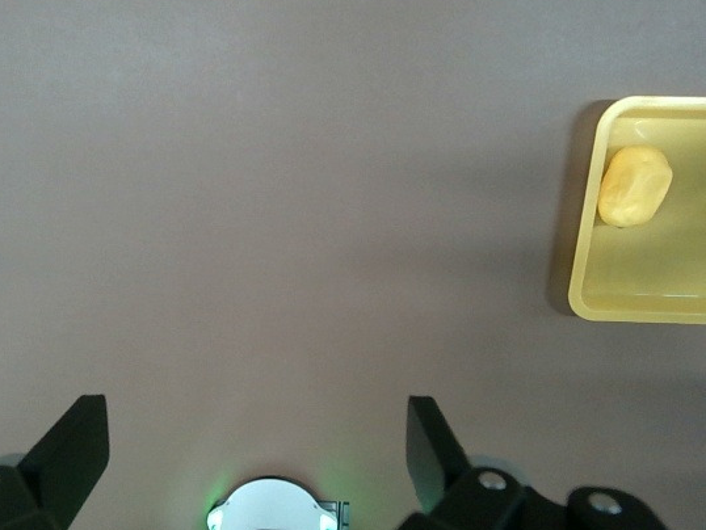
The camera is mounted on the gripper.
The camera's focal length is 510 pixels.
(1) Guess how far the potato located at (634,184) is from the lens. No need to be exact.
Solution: Approximately 53 cm
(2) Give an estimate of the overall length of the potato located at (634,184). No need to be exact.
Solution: Approximately 9 cm
